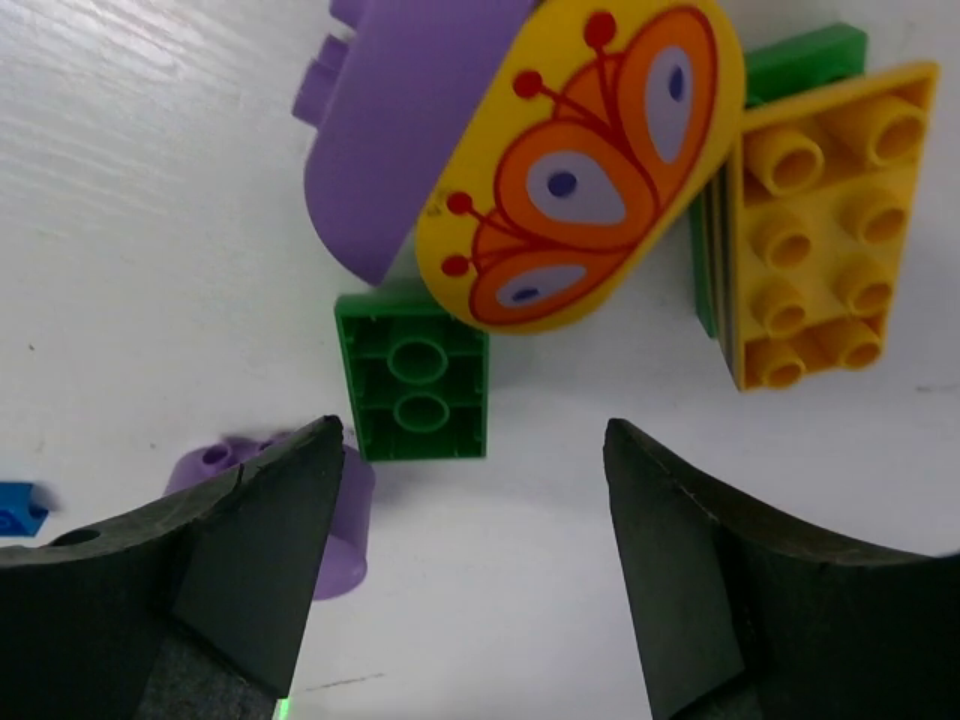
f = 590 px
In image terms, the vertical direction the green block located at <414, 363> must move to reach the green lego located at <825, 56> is up.
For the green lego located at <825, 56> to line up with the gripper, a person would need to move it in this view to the left.
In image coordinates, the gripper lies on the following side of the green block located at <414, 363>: right.
